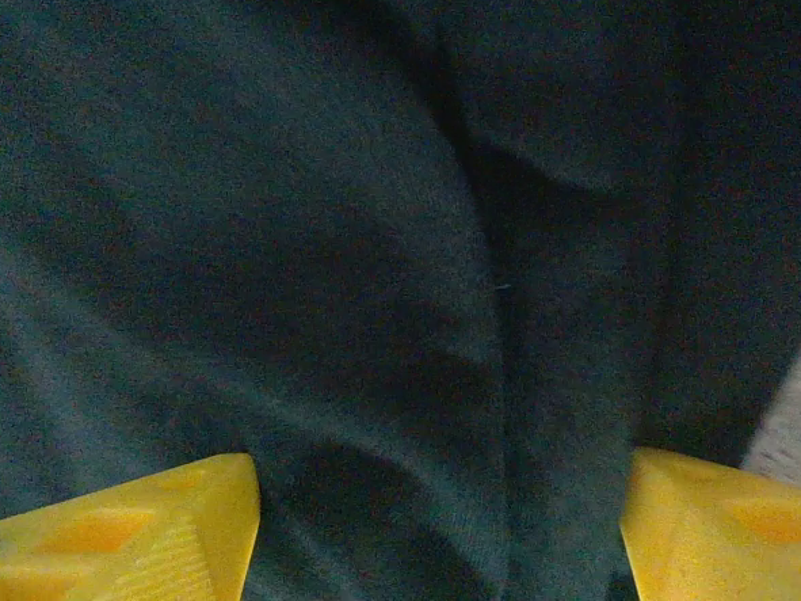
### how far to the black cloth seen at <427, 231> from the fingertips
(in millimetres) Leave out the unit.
45

